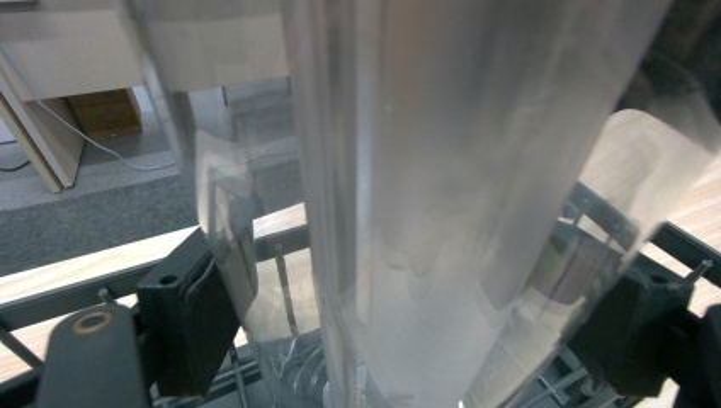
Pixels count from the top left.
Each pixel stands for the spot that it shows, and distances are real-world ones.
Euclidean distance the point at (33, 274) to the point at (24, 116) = 126 centimetres
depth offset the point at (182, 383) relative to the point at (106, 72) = -109 centimetres
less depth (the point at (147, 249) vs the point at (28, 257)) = the point at (147, 249)
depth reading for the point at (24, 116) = 114 centimetres
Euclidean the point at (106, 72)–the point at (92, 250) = 56 centimetres
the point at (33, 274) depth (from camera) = 24 centimetres
